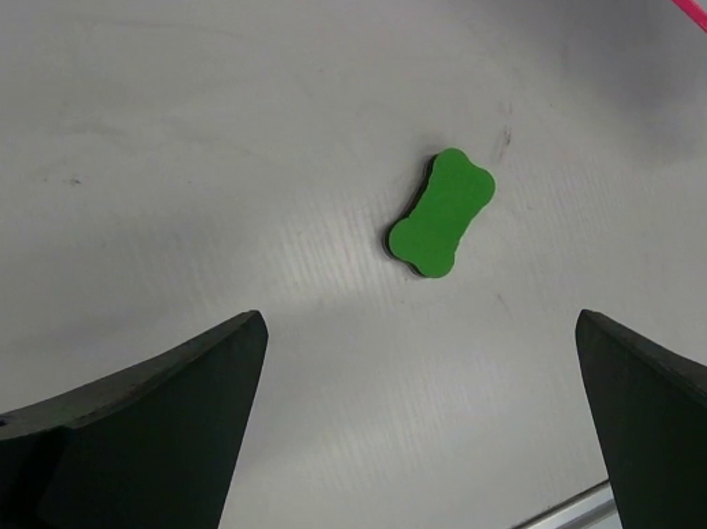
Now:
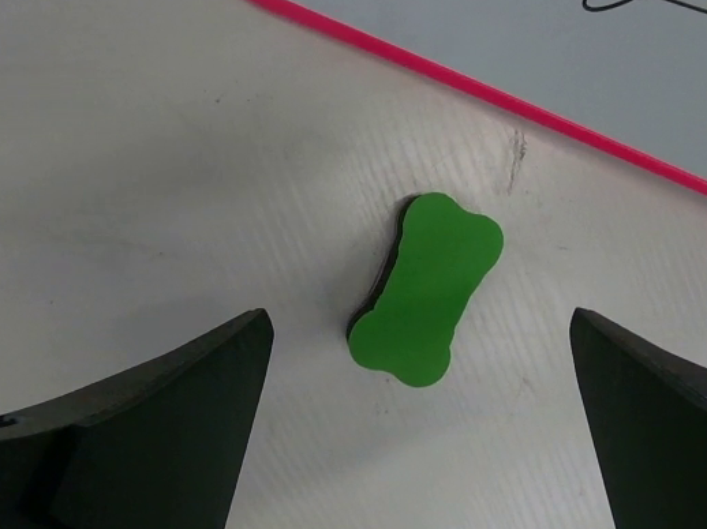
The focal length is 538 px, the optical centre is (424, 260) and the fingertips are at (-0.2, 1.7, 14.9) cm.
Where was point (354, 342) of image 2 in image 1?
[392, 239]
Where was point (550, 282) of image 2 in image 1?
[520, 230]
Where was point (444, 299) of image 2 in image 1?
[453, 219]
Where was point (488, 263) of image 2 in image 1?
[484, 201]
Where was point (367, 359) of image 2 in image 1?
[400, 250]
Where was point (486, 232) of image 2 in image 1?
[485, 180]
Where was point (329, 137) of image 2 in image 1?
[388, 107]
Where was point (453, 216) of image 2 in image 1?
[464, 166]
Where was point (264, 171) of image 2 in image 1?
[342, 121]
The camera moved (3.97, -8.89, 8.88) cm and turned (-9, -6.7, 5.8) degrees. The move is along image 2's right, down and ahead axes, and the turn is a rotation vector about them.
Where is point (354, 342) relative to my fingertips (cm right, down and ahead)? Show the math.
In image 1: (392, 239)
Lens distortion: small
With the camera's turn undone = (392, 239) rotated by (9, 6.7, -5.8) degrees = (449, 153)
Shift in y = 153 - 342 = -189 px
Pixels from centre = 153 - 260 = -107 px
Depth = (focal length * move down - pixels from centre * move ahead) / shift = (538 * (-8.89) - (-107) * 8.88) / (-189) = (-4782.82 - (-950.16)) / (-189) = -3832.66 / (-189) = 20.3 cm
Right of the camera = (x - centre x) * depth / focal length = (354 - 424) * 20.3 / 538 = -2.6 cm
Down from the camera = (y - centre y) * depth / focal length = (342 - 260) * 20.3 / 538 = 3.1 cm
Offset = (right, down, depth) - fingertips = (-2.6, 3.1, 20.3) - (-0.2, 1.7, 14.9) = (-2.4, 1.4, 5.4) cm
Between the fingers? no
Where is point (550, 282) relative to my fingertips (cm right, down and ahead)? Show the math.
In image 1: (520, 230)
Lens distortion: small
With the camera's turn undone = (520, 230) rotated by (9, 6.7, -5.8) degrees = (582, 128)
Shift in y = 128 - 282 = -154 px
Pixels from centre = 128 - 260 = -132 px
Depth = (focal length * move down - pixels from centre * move ahead) / shift = (538 * (-8.89) - (-132) * 8.88) / (-154) = (-4782.82 - (-1172.16)) / (-154) = -3610.66 / (-154) = 23.4 cm
Right of the camera = (x - centre x) * depth / focal length = (550 - 424) * 23.4 / 538 = 5.5 cm
Down from the camera = (y - centre y) * depth / focal length = (282 - 260) * 23.4 / 538 = 1.0 cm
Offset = (right, down, depth) - fingertips = (5.5, 1.0, 23.4) - (-0.2, 1.7, 14.9) = (5.7, -0.7, 8.5) cm
Between the fingers? no
